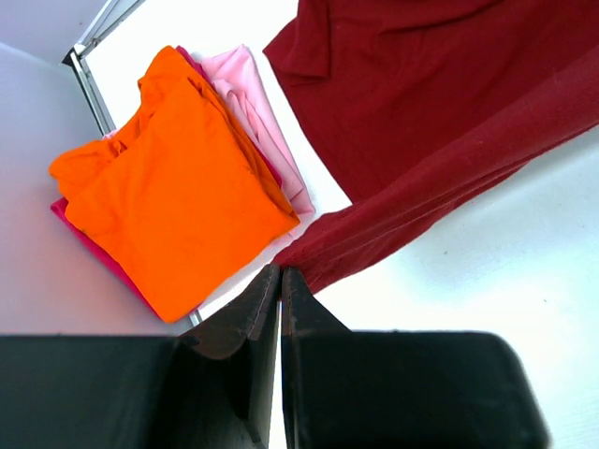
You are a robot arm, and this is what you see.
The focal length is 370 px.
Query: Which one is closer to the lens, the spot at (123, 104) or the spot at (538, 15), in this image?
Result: the spot at (538, 15)
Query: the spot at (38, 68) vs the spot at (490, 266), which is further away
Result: the spot at (38, 68)
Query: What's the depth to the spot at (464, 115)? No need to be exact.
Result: 33 cm
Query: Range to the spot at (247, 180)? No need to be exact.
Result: 33 cm
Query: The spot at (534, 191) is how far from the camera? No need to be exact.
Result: 32 cm
